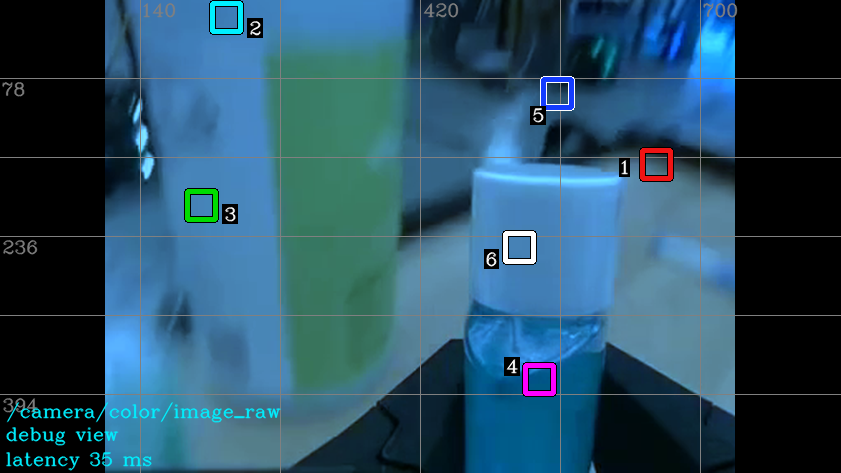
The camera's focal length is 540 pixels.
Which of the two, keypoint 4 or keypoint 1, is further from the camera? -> Keypoint 1.
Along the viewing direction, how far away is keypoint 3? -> About 229 millimeters.
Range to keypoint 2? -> About 189 millimeters.
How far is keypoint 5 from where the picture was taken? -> About 4448 millimeters.
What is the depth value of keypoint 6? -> About 75 millimeters.
